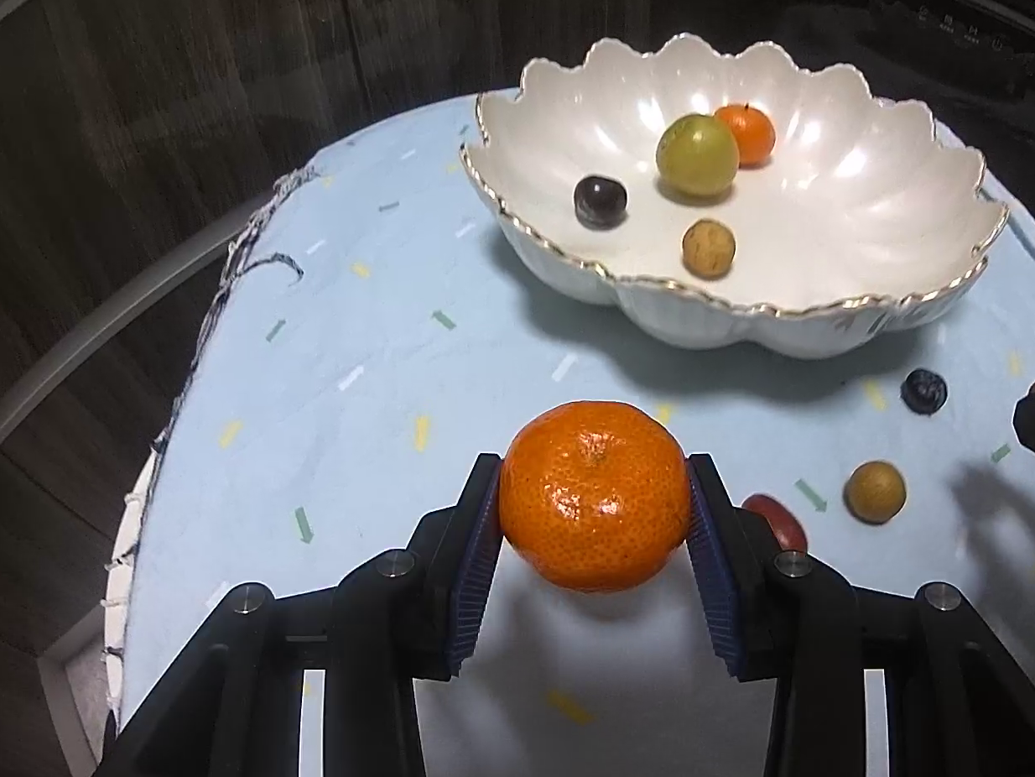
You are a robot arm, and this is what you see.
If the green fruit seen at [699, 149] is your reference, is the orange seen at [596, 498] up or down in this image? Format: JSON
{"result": "down"}
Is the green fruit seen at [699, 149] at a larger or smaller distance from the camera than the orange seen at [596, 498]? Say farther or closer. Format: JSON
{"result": "farther"}
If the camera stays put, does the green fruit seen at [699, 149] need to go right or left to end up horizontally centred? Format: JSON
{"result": "left"}
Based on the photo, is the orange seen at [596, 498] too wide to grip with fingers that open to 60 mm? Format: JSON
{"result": false}
